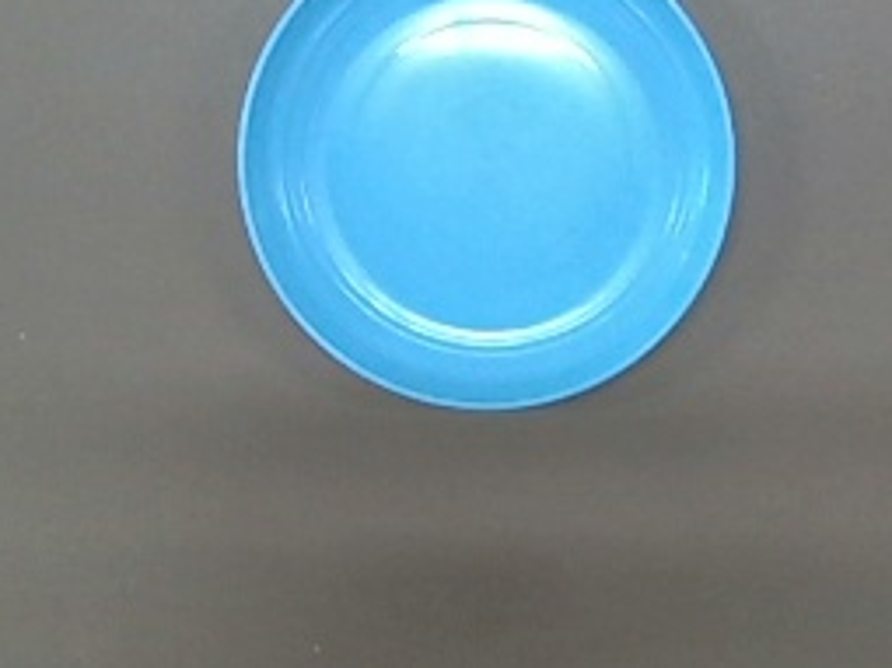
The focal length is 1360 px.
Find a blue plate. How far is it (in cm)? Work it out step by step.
Location: (484, 117)
Opposite edges: (239, 160), (732, 160)
Span in pixels = 732 - 239 = 493 px
Actual span ≈ 19.6 cm
Distance from the camera = focal length * actual span / span in pixels = 1360 * 19.6 / 493 = 54.1 cm
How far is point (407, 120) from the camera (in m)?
0.55
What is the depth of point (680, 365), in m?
0.57
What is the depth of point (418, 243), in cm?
55.8
